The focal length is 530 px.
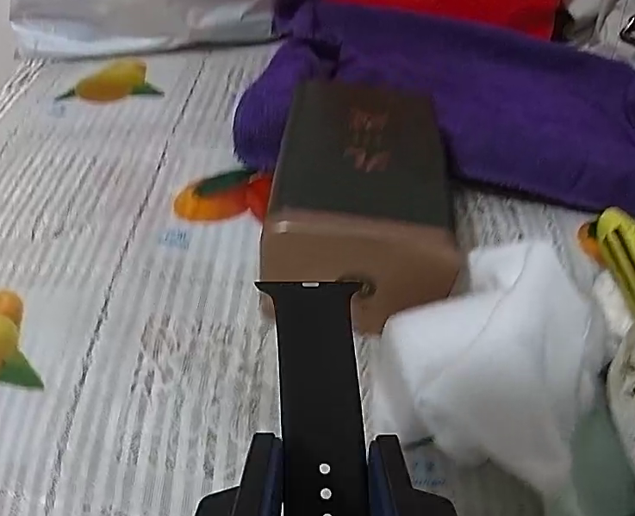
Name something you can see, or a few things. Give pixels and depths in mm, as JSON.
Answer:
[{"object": "black watch strap", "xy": [320, 390], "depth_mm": 131}, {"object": "brown tin box", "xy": [362, 192], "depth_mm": 218}, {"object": "white cloth", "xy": [494, 345], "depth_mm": 168}, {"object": "fruit-print tablecloth", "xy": [30, 423], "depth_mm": 198}]

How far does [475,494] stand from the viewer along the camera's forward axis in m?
0.194

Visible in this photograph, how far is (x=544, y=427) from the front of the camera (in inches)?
6.17

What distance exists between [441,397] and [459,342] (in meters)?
0.024

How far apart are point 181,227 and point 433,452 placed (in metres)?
0.176

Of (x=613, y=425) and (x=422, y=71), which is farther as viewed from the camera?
(x=422, y=71)

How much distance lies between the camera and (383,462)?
10.4 cm

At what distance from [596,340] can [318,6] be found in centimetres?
37.6

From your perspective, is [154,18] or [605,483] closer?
[605,483]

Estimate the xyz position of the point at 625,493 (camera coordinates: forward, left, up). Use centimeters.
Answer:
(17.2, -12.5, -9.1)

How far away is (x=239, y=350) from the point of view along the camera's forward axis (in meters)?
0.234

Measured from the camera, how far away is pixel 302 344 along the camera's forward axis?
14.0 centimetres

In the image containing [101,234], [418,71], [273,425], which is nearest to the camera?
[273,425]

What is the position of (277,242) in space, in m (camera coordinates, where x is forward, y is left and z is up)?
(0.208, 0.016, 0.006)

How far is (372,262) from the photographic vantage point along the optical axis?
213 mm

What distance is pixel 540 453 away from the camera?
0.505ft

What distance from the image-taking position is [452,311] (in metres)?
0.191

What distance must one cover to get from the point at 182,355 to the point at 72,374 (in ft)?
0.171
